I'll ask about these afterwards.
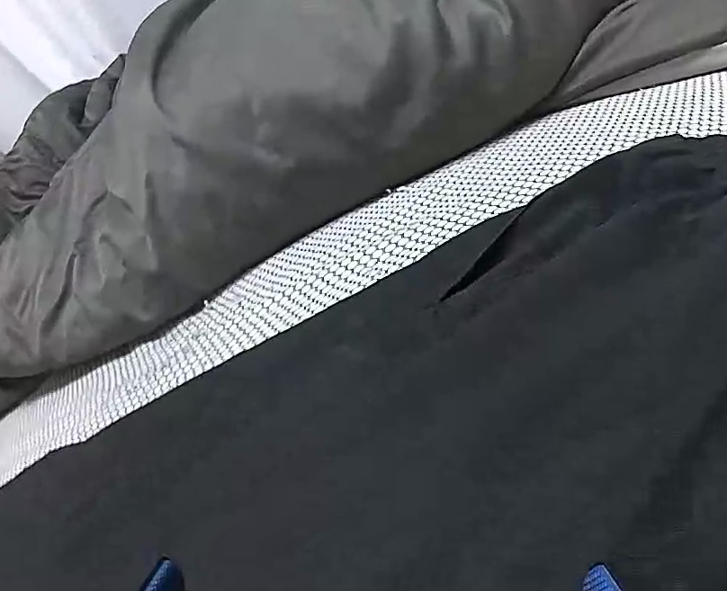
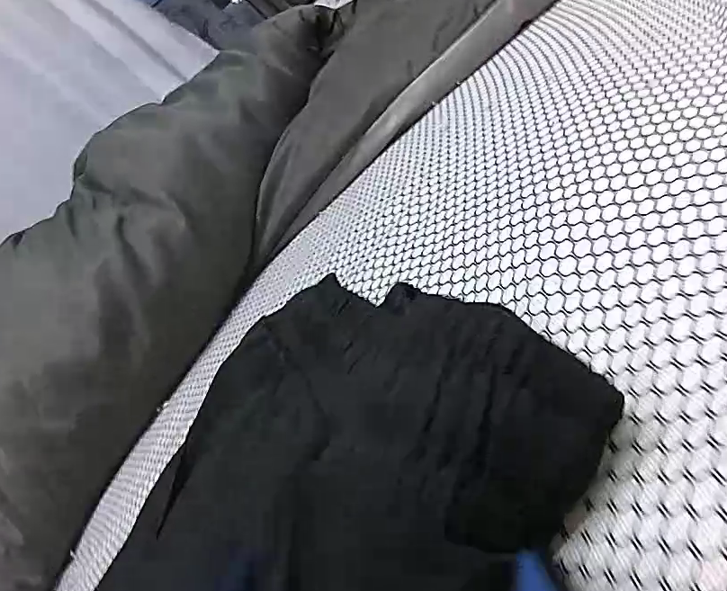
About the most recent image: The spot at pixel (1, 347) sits 54 centimeters from the camera.
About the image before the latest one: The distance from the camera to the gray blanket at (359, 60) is 48 centimeters.
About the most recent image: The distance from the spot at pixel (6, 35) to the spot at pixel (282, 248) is 195 centimeters.
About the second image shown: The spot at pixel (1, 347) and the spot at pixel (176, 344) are 22 centimeters apart.
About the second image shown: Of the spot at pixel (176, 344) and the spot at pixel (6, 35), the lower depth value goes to the spot at pixel (176, 344).
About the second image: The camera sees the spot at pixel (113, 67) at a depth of 177 centimeters.
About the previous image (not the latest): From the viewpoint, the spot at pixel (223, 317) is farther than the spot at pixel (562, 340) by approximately 32 centimeters.
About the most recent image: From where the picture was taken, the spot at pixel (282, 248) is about 59 centimeters away.
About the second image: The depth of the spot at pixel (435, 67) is 51 centimeters.
